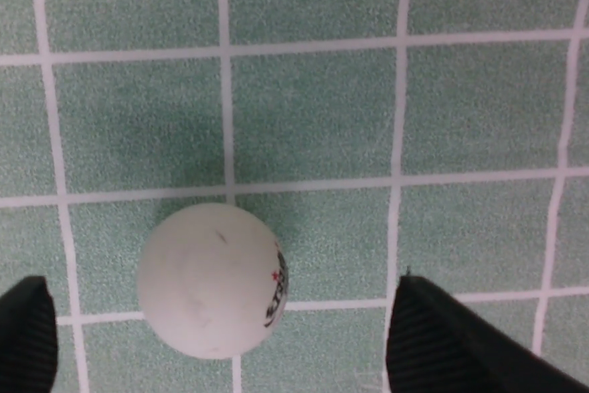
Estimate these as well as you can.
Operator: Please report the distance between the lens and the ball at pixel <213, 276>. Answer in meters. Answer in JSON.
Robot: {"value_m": 0.139}
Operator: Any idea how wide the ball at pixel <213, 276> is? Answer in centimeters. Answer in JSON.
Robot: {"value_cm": 3.6}
